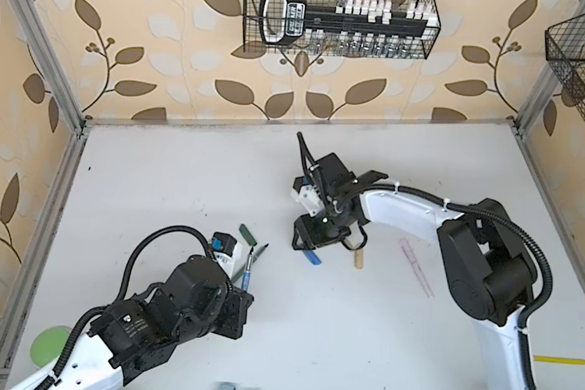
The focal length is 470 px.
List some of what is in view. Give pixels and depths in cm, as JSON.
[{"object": "black socket tool set", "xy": [285, 16], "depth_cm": 84.8}]
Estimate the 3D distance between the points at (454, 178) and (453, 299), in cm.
55.5
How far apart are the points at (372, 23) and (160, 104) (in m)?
0.614
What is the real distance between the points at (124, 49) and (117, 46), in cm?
1.6
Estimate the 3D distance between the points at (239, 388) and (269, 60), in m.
0.718
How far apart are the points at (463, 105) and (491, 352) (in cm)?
75.8
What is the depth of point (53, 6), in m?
1.012
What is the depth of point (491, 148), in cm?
118.5
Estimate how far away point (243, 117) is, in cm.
125.2
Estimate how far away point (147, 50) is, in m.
1.093
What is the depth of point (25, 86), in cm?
104.0
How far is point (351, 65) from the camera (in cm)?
112.9
